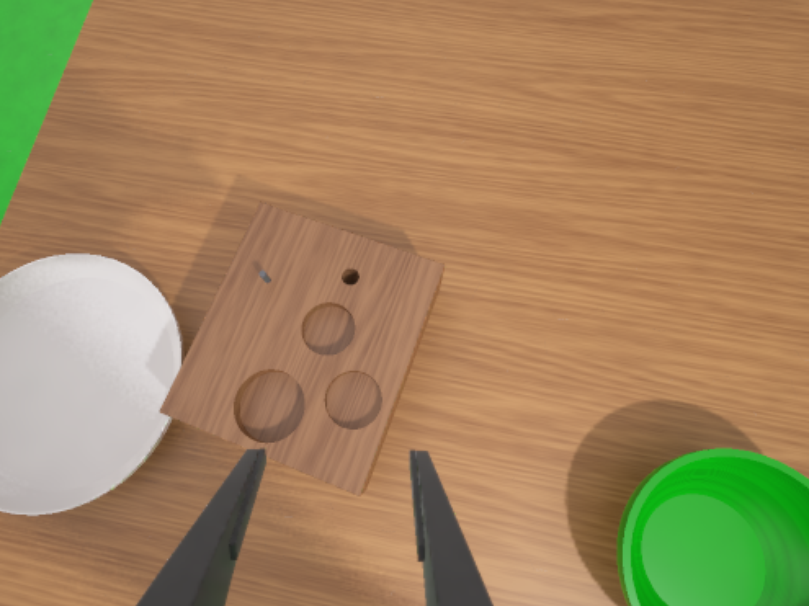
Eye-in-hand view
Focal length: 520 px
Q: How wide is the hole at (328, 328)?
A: Approximately 3.4 centimetres.
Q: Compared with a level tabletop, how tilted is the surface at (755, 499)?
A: Approximately 49 degrees.
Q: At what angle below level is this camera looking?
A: Approximately 75 degrees.
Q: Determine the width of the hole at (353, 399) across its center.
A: Approximately 3.4 centimetres.
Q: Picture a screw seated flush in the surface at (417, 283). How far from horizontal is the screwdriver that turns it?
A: Approximately 90 degrees.
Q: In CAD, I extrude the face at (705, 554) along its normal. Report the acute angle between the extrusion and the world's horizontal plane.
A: Approximately 90 degrees.
